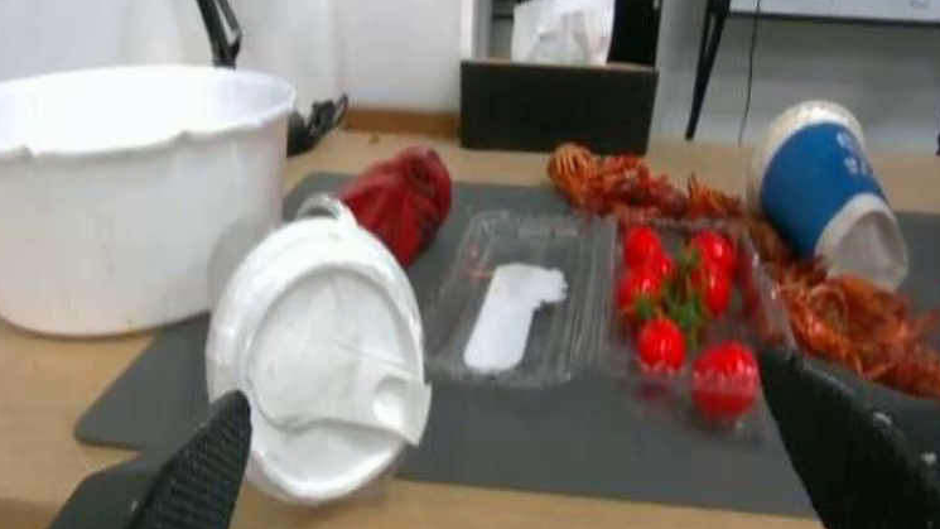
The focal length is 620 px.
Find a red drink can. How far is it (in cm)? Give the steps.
Position in the image: (399, 201)
Opposite edges: (373, 164), (438, 227)
Apparent size = √((438 - 373)² + (227 - 164)²) = 91 px
True size ≈ 6.4 cm
Distance = focal length · true size / apparent size = 620 · 6.4 / 91 = 43.6 cm
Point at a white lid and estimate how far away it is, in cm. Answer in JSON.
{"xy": [317, 375], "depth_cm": 23.5}
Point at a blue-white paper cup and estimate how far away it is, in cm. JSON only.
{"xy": [828, 193], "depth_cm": 42.2}
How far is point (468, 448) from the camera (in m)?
0.294
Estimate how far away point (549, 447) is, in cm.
29.4
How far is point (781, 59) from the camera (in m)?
2.586
